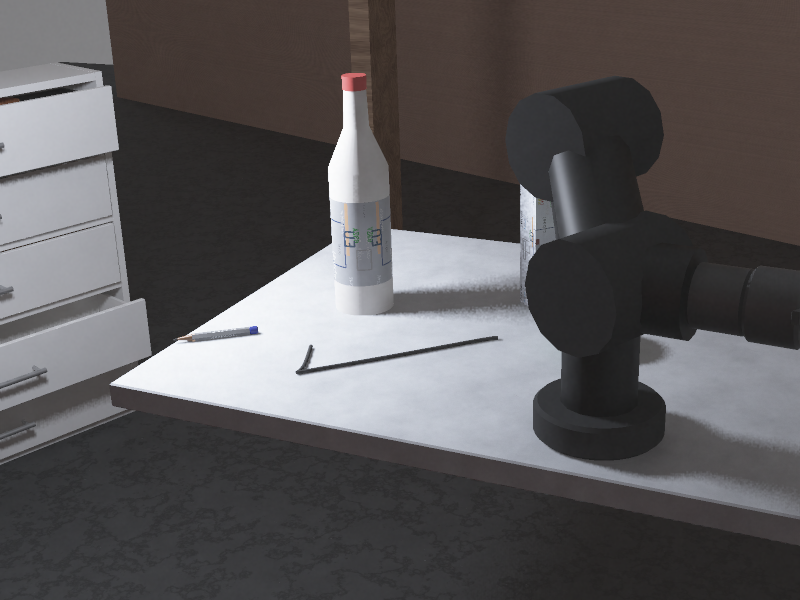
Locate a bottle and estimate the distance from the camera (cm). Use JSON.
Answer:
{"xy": [360, 210], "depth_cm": 146.1}

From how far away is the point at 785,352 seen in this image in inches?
53.63

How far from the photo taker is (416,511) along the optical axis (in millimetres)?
2248

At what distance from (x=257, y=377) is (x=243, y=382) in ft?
0.062

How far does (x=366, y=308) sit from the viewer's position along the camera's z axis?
150.8cm

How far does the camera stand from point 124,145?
16.785 feet

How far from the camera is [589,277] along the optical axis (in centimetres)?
94.1

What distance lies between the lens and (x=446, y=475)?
93.36 inches

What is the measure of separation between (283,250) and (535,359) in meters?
2.421

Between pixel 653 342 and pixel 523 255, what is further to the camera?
pixel 523 255

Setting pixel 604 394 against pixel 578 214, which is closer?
pixel 578 214

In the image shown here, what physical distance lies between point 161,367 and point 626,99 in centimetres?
62.9

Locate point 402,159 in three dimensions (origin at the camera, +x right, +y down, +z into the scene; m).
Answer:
(0.010, -0.563, 4.731)

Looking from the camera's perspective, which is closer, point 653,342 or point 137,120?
point 653,342

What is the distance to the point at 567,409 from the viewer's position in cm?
116.9

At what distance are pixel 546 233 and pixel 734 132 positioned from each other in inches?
93.49

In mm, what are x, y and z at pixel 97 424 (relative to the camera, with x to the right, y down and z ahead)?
(-673, 277, 2627)

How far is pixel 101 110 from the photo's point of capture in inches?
93.25
